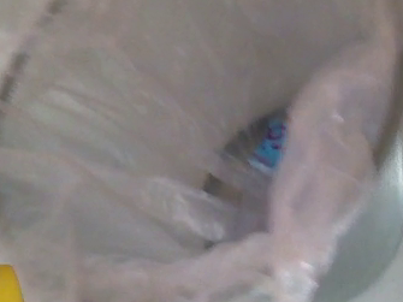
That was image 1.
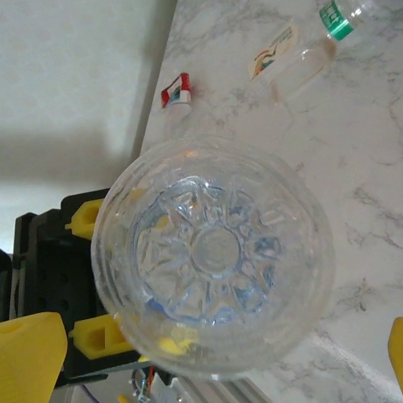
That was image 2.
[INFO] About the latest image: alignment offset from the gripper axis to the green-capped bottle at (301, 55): 0.08 m to the right; 0.07 m up
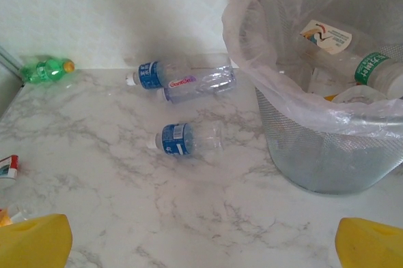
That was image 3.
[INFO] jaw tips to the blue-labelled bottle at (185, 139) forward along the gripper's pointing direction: 0.40 m
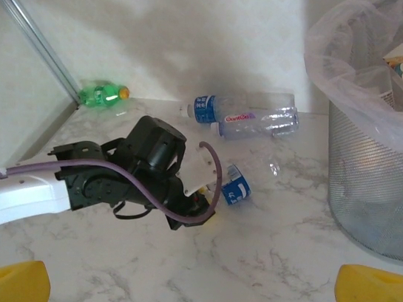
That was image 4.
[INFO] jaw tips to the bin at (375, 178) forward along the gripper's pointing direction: 0.21 m
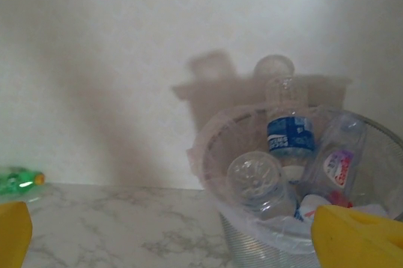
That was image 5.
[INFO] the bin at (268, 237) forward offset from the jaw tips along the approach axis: 0.15 m
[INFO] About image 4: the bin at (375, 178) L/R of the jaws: right
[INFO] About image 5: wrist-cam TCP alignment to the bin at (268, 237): 0.10 m to the right; 0.17 m down
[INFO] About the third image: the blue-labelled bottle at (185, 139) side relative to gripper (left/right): left
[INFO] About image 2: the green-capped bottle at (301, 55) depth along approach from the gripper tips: 0.34 m
